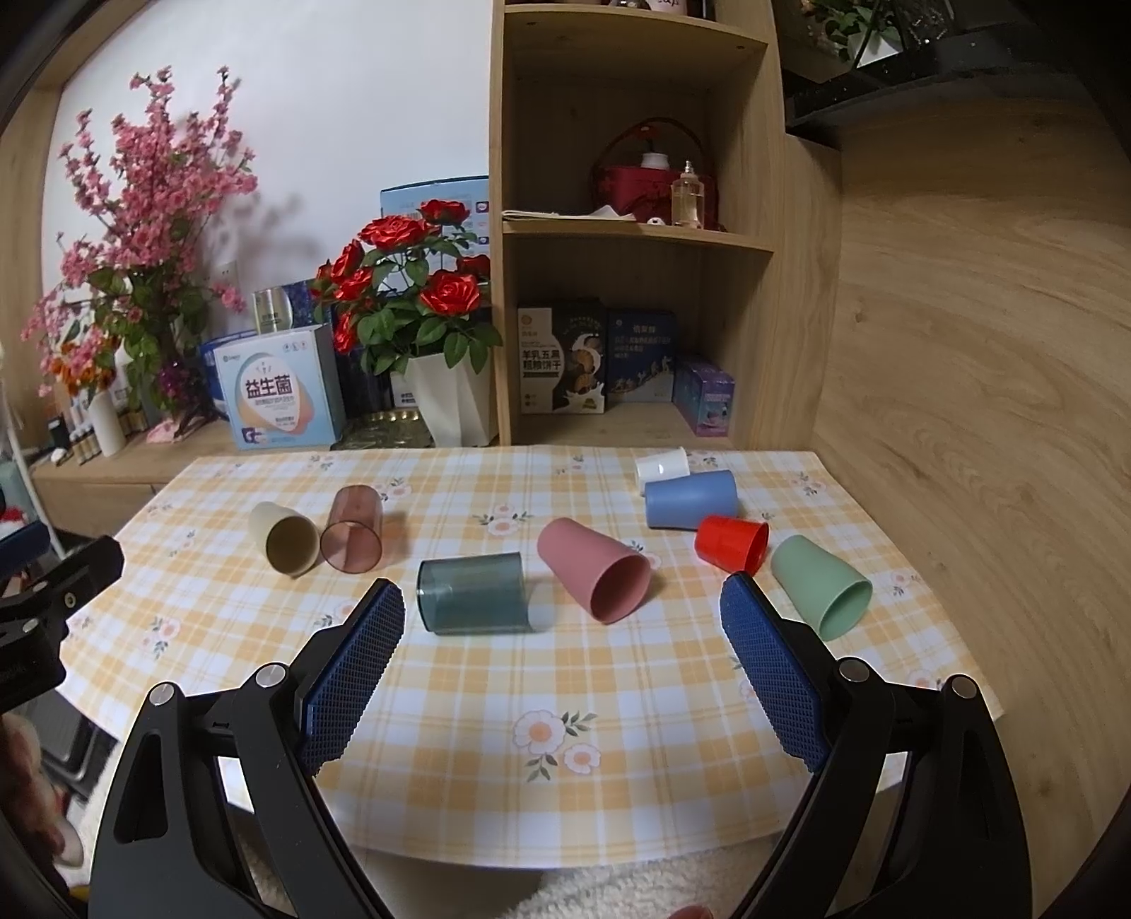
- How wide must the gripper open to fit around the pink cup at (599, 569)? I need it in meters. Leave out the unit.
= 0.062
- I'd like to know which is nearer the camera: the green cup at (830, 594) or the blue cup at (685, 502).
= green cup
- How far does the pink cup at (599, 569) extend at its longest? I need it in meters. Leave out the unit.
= 0.118
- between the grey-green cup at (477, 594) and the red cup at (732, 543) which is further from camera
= red cup
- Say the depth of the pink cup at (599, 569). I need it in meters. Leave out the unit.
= 0.358
